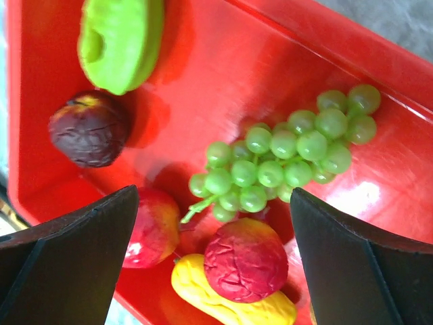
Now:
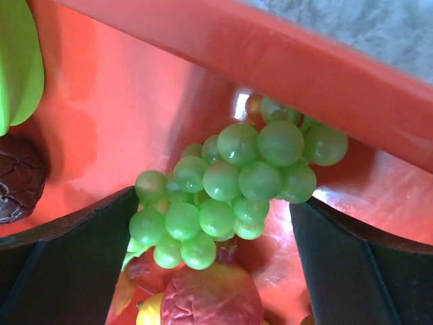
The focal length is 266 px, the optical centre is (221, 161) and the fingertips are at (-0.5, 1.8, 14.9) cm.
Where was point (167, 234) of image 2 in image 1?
[231, 183]
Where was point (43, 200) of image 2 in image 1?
[120, 158]
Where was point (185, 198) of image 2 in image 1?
[248, 159]
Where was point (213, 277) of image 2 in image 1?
[250, 225]
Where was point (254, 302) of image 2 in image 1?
[281, 252]
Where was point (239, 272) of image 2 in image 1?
[270, 228]
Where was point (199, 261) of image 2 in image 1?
[253, 205]
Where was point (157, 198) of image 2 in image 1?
[223, 161]
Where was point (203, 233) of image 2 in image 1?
[258, 185]
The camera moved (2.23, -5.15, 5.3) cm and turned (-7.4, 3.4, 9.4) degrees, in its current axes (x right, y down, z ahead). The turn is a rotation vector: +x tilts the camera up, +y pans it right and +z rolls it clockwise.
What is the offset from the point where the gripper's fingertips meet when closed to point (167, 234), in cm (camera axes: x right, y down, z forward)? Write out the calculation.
In image 1: (231, 183)
Lens distortion: small
With the camera's turn undone = (231, 183) rotated by (7.4, -3.4, -9.4) degrees = (216, 148)
Shift in y = 148 - 234 = -86 px
Pixels from centre = 148 - 161 = -13 px
Depth = (focal length * move down - pixels from centre * move ahead) / shift = (266 * (-5.15) - (-13) * 5.3) / (-86) = (-1369.9 - (-68.9)) / (-86) = -1301 / (-86) = 15.1 cm
Right of the camera = (x - centre x) * depth / focal length = (167 - 221) * 15.1 / 266 = -3.1 cm
Down from the camera = (y - centre y) * depth / focal length = (234 - 161) * 15.1 / 266 = 4.1 cm
Offset = (right, down, depth) - fingertips = (-3.1, 4.1, 15.1) - (-0.5, 1.8, 14.9) = (-2.6, 2.3, 0.2) cm
Between the fingers? maybe
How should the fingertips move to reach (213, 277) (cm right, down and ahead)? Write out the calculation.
In image 1: (250, 225)
Lens distortion: small
With the camera's turn undone = (250, 225) rotated by (7.4, -3.4, -9.4) degrees = (241, 185)
Shift in y = 185 - 277 = -92 px
Pixels from centre = 185 - 161 = 24 px
Depth = (focal length * move down - pixels from centre * move ahead) / shift = (266 * (-5.15) - 24 * 5.3) / (-92) = (-1369.9 - 127.2) / (-92) = -1497.1 / (-92) = 16.3 cm
Right of the camera = (x - centre x) * depth / focal length = (213 - 221) * 16.3 / 266 = -0.5 cm
Down from the camera = (y - centre y) * depth / focal length = (277 - 161) * 16.3 / 266 = 7.1 cm
Offset = (right, down, depth) - fingertips = (-0.5, 7.1, 16.3) - (-0.5, 1.8, 14.9) = (0.0, 5.3, 1.4) cm
Between the fingers? no
